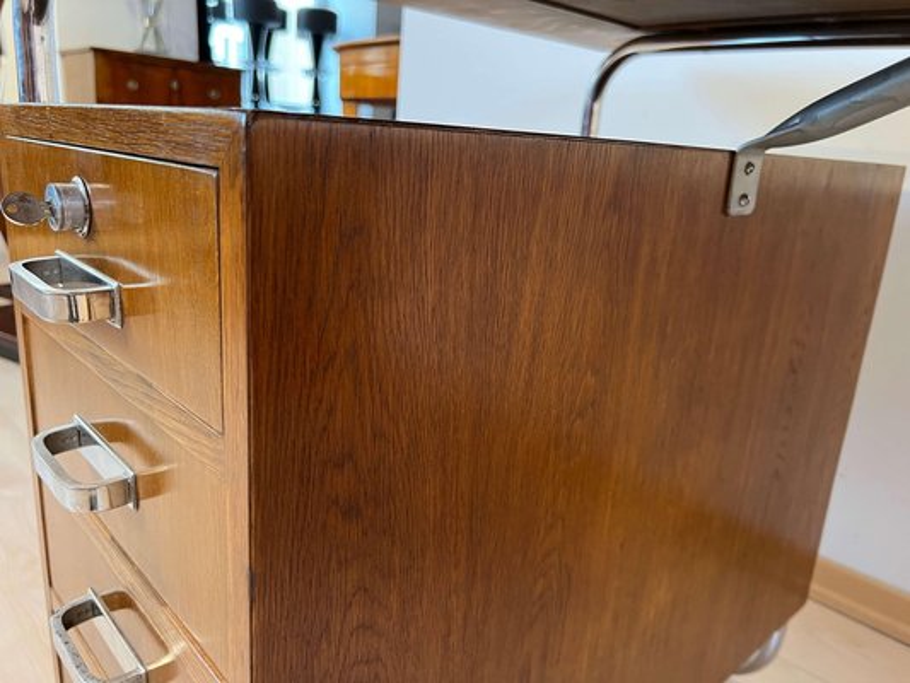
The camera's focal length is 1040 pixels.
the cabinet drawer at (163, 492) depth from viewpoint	62cm
